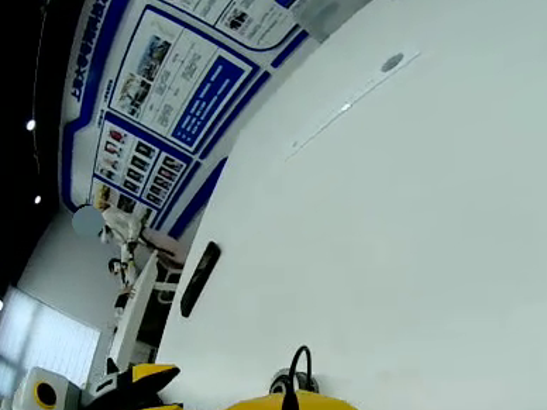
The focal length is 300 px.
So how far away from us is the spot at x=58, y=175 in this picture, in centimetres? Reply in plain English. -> The depth is 331.4 cm.
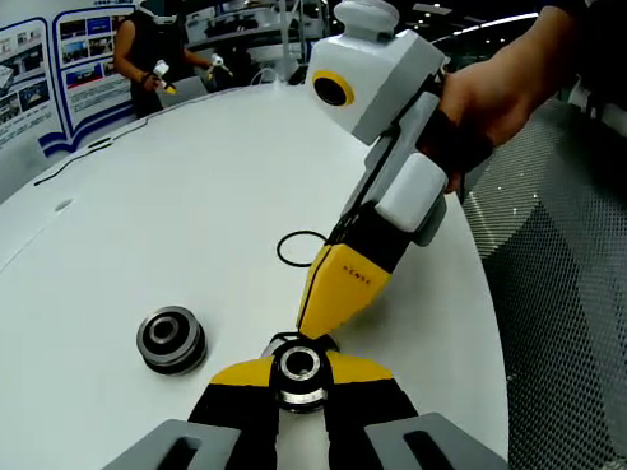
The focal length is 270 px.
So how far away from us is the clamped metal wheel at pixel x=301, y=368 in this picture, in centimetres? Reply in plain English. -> The depth is 12.6 cm.
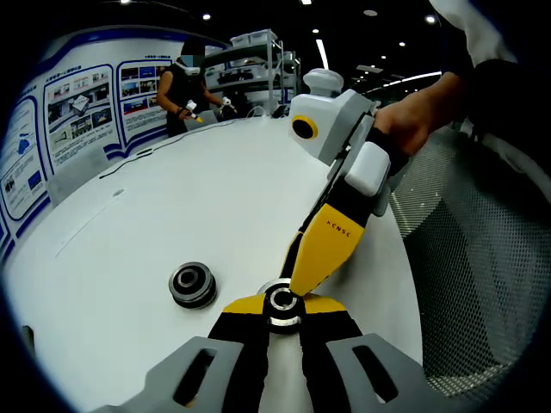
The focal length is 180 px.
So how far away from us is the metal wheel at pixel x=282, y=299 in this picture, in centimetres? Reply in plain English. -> The depth is 12.4 cm.
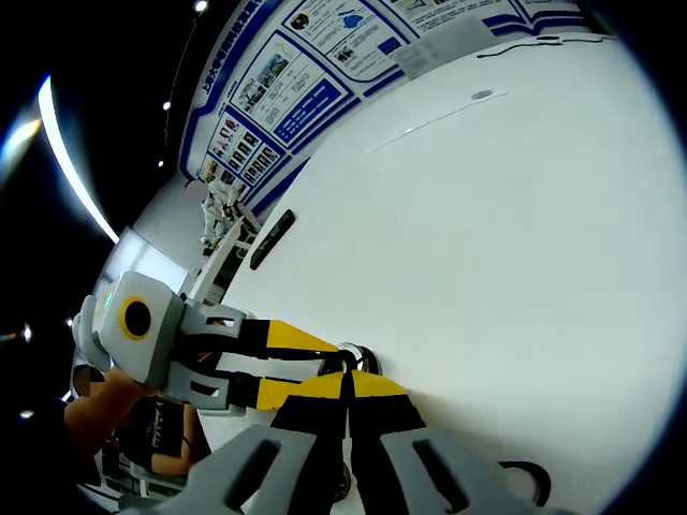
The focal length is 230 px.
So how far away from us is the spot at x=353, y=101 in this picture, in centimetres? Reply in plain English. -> The depth is 177.3 cm.
